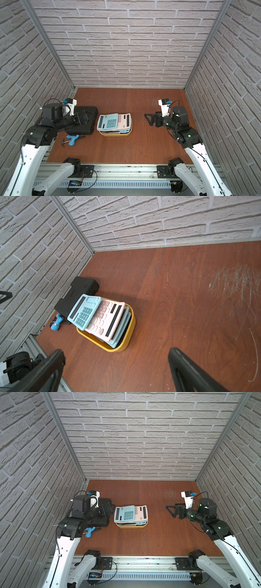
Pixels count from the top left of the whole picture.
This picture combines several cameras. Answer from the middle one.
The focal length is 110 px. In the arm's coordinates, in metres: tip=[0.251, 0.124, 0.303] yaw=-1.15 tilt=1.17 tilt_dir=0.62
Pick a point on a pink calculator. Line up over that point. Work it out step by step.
Pink calculator: at (108, 319)
Spot straight below the gripper: (163, 375)
Offset right in the image ≈ -0.123 m
Offset up in the image ≈ 0.133 m
Image right, in the arm's axes = (cos(yaw), sin(yaw)) = (cos(-1.15), sin(-1.15)) = (0.408, -0.913)
Image up, in the arm's axes = (-sin(yaw), cos(yaw)) = (0.913, 0.408)
Move = offset right * image right + offset up * image up = -0.123 * (0.408, -0.913) + 0.133 * (0.913, 0.408) = (0.071, 0.167) m
Target = tip + move = (0.251, 0.124) + (0.071, 0.167) = (0.322, 0.291) m
Distance to move = sqrt(0.071^2 + 0.167^2) = 0.181 m
Lined up before moving (within 0.02 m)? 0.181 >= 0.02, so no
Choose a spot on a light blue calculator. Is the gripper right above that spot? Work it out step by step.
Light blue calculator: at (84, 311)
Spot straight below the gripper: (163, 375)
Offset right in the image ≈ -0.215 m
Offset up in the image ≈ 0.174 m
Image right, in the arm's axes = (cos(yaw), sin(yaw)) = (cos(-1.15), sin(-1.15)) = (0.408, -0.913)
Image up, in the arm's axes = (-sin(yaw), cos(yaw)) = (0.913, 0.408)
Move = offset right * image right + offset up * image up = -0.215 * (0.408, -0.913) + 0.174 * (0.913, 0.408) = (0.071, 0.267) m
Target = tip + move = (0.251, 0.124) + (0.071, 0.267) = (0.322, 0.391) m
Distance to move = sqrt(0.071^2 + 0.267^2) = 0.276 m
Lined up (within 0.02 m)? 0.276 >= 0.02, so no
